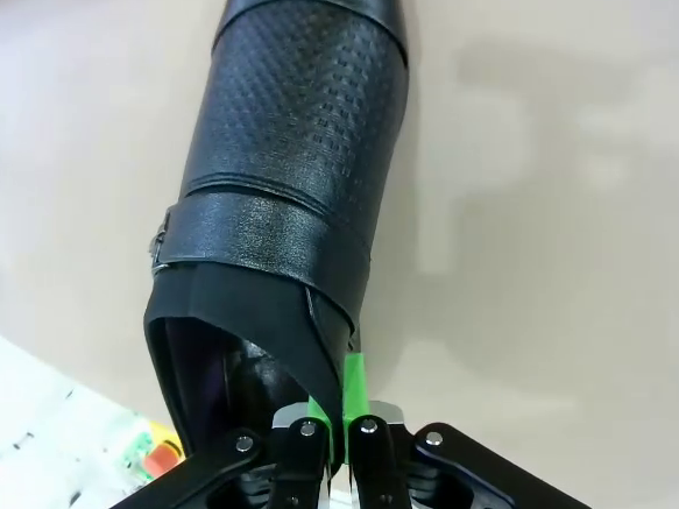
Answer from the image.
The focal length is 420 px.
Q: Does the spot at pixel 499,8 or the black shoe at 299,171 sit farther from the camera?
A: The spot at pixel 499,8.
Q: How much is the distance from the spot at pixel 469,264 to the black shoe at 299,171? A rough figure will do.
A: 103 mm.
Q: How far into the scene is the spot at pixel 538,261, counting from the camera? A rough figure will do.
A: 176 mm.
